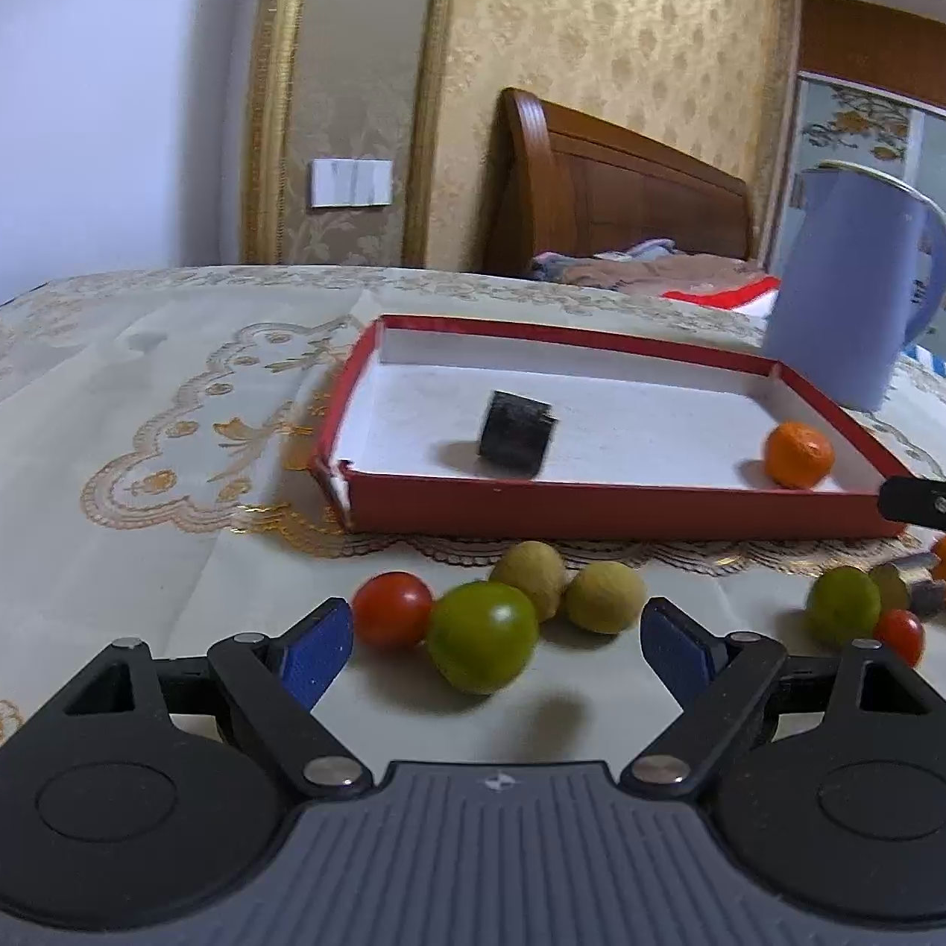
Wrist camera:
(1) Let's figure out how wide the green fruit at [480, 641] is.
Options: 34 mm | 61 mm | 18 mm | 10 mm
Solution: 34 mm
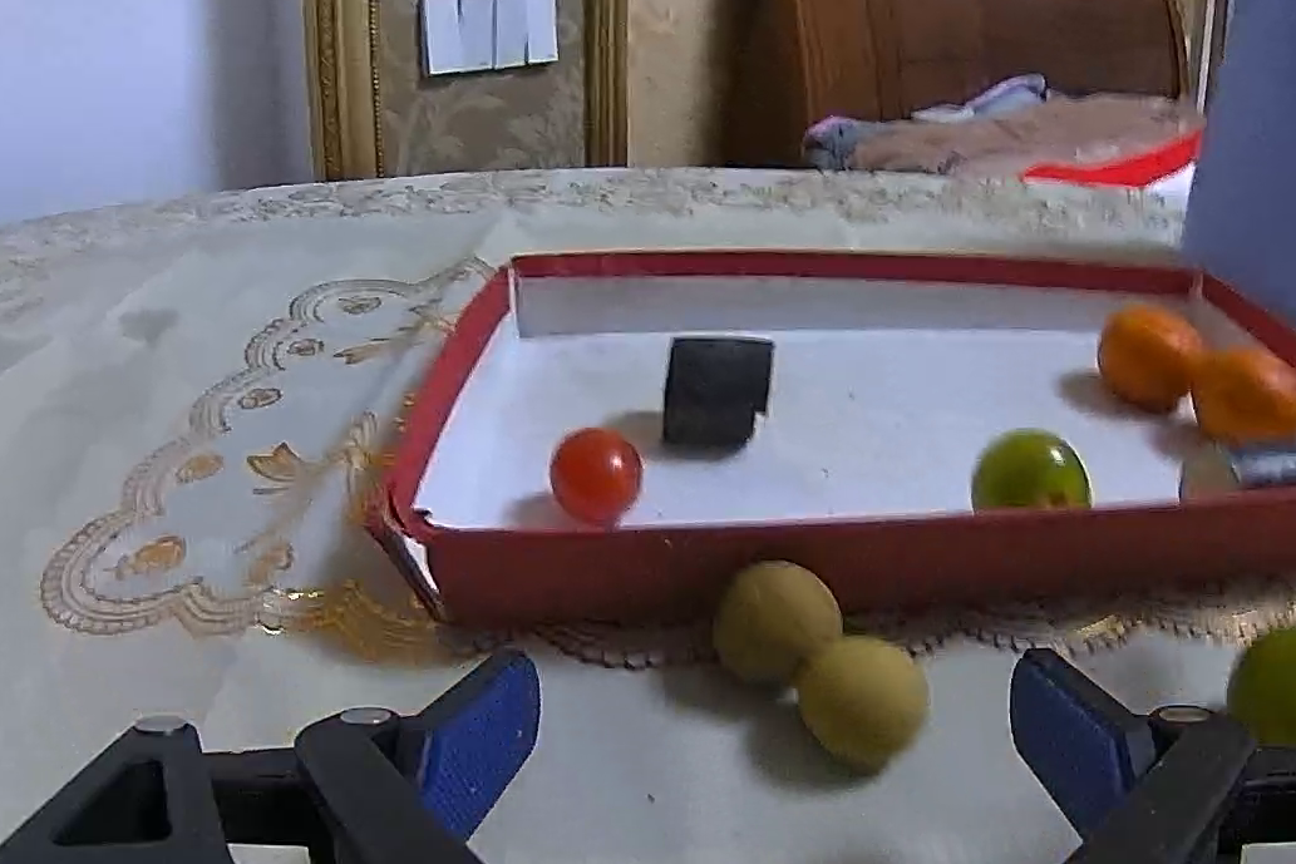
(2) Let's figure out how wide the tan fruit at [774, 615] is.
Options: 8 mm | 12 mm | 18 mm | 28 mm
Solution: 28 mm
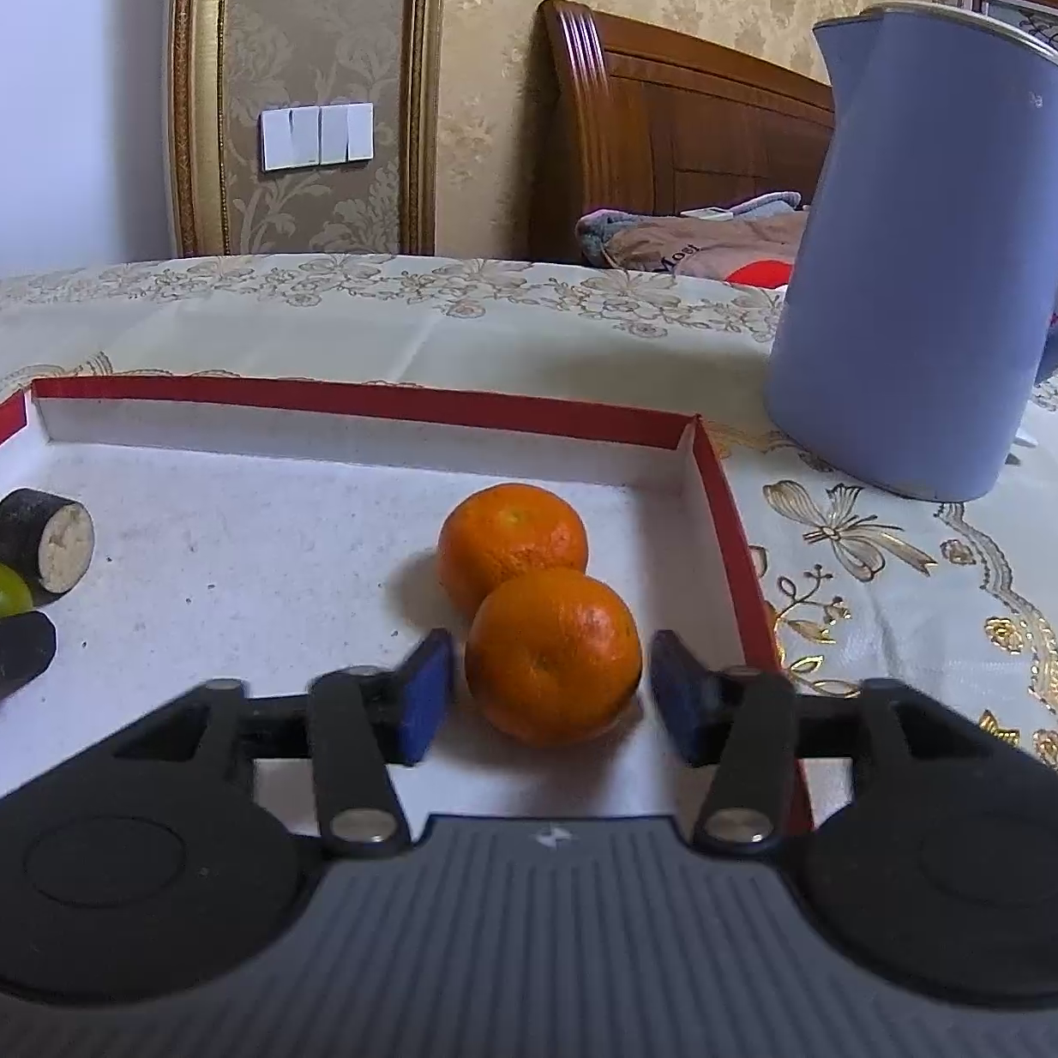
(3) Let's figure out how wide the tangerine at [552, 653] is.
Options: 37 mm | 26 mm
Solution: 37 mm
